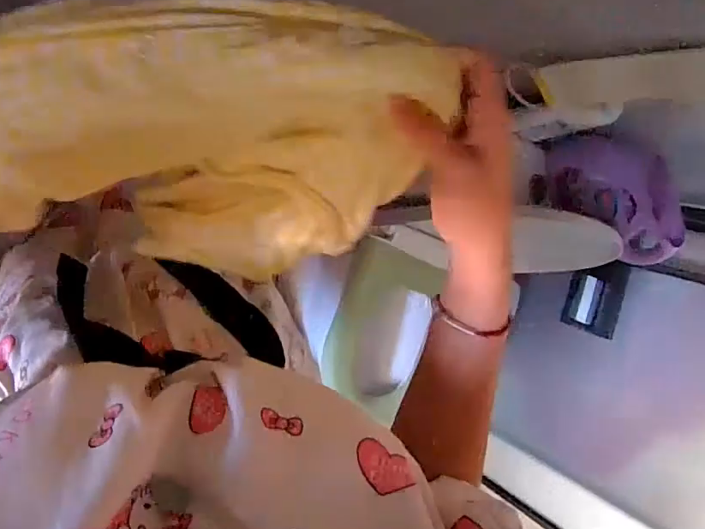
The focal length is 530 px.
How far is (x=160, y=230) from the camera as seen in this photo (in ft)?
1.423

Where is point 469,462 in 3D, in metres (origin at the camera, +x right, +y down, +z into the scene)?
(0.091, 0.138, 0.356)

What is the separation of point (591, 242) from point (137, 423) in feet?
3.023

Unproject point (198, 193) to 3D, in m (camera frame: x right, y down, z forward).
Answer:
(-0.123, -0.058, 0.408)

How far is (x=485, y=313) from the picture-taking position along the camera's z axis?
1.015 feet

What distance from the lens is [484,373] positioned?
33.3 centimetres

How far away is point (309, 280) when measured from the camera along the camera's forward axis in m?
1.235

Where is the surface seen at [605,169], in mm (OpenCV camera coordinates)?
(484, -173, 891)

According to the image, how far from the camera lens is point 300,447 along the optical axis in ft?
0.791

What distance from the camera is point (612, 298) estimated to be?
1.235 meters

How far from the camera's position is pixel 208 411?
0.877ft

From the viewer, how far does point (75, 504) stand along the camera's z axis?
183 mm

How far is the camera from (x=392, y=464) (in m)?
0.250

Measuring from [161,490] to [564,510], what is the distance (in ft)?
5.524
